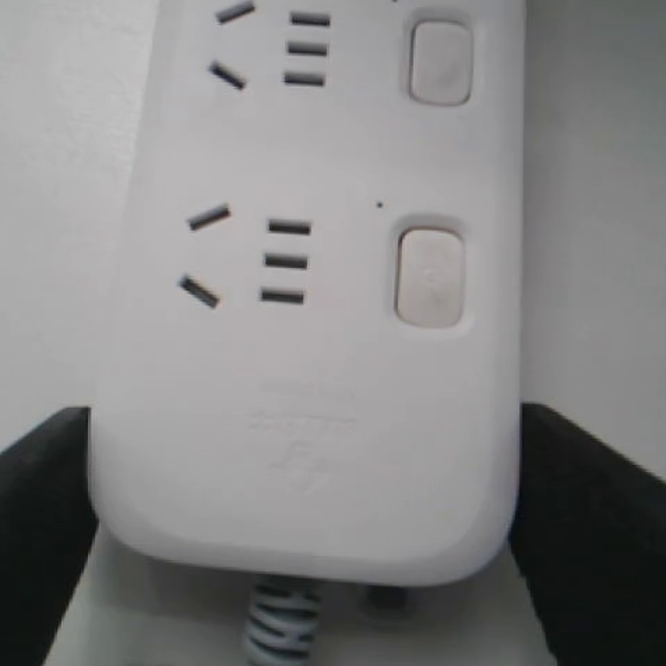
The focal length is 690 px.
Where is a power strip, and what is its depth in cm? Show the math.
Position in the image: (307, 413)
Edge pixels: (116, 285), (518, 291)
Size in the image = sqrt((518 - 116)**2 + (291 - 285)**2) = 402 px
Physical size ~ 6.9 cm
Distance from the camera = focal length * physical size / size in the image = 690 * 6.9 / 402 = 11.8 cm
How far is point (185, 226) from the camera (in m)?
0.12
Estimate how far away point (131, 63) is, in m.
0.16
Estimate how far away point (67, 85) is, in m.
0.16
